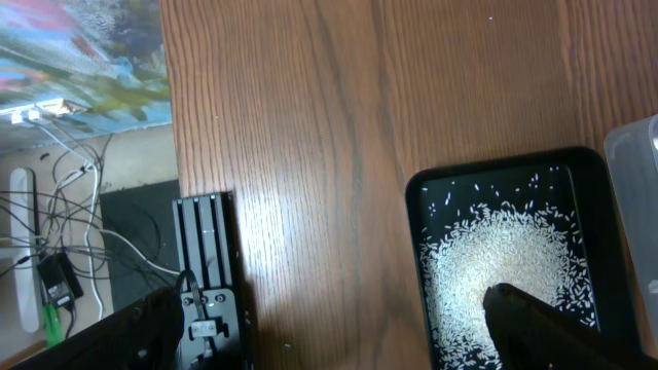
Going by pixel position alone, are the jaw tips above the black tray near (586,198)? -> no
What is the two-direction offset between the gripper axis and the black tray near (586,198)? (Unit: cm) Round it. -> right 25 cm, then down 8 cm
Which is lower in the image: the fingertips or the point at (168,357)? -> the point at (168,357)
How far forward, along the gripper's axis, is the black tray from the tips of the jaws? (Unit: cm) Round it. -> approximately 22 cm
